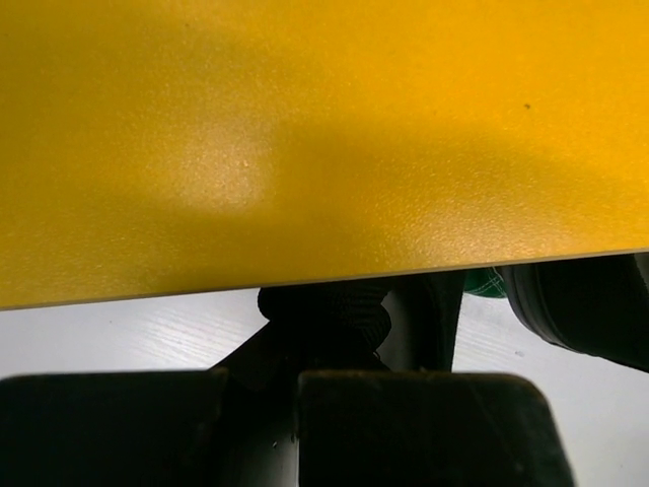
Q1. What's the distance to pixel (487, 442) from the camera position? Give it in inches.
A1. Looks like 1.2 in.

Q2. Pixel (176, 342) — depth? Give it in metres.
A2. The depth is 0.326 m.

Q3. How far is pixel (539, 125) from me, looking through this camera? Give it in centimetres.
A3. 5.9 cm from the camera.

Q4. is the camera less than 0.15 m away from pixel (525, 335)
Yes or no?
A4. no

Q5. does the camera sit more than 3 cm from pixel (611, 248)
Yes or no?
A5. yes

